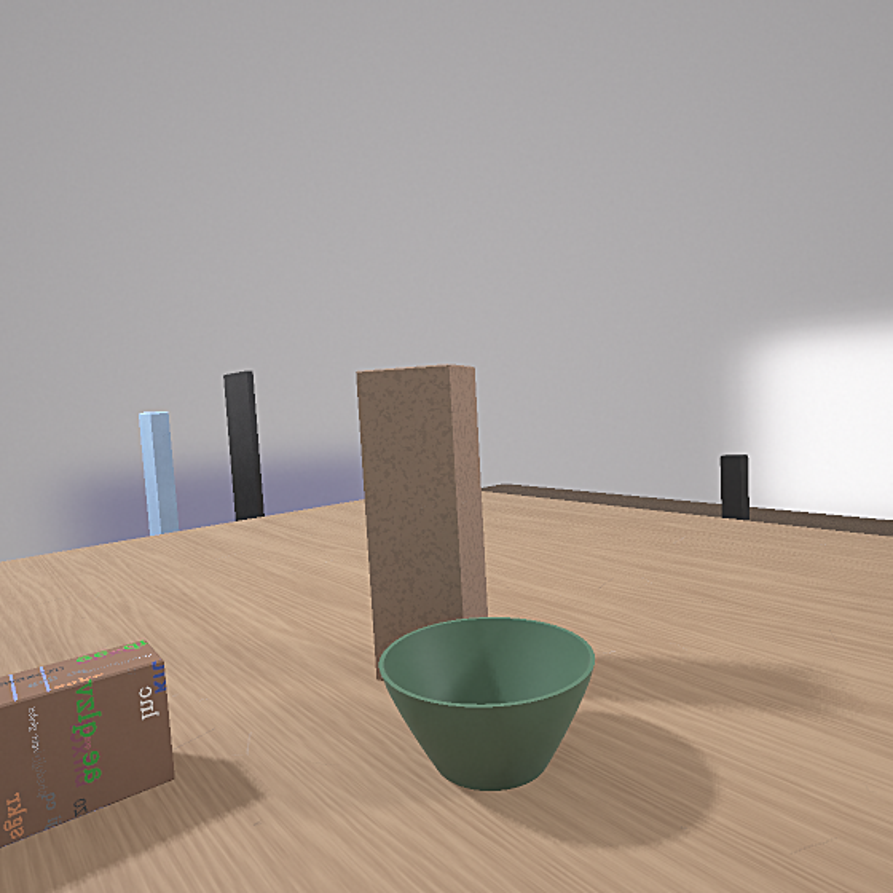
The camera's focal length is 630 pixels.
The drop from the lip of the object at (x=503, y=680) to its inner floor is 0.037 m.
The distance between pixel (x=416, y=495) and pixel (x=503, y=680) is 0.099 m.
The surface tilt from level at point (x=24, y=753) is 90°.
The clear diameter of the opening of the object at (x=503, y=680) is 0.085 m.
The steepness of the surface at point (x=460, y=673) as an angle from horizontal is 64°.
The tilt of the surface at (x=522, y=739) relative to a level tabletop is 65°.
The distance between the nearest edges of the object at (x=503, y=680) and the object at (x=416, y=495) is 0.016 m.
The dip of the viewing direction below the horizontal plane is 4°.
